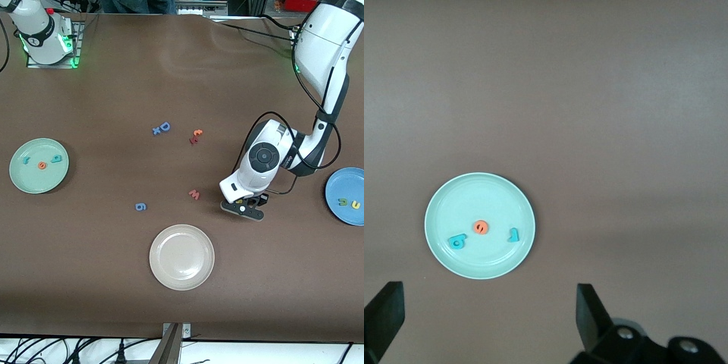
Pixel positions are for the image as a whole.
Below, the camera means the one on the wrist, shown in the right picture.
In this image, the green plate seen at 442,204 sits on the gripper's left.
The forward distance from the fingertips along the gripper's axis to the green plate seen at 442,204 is 37 cm.
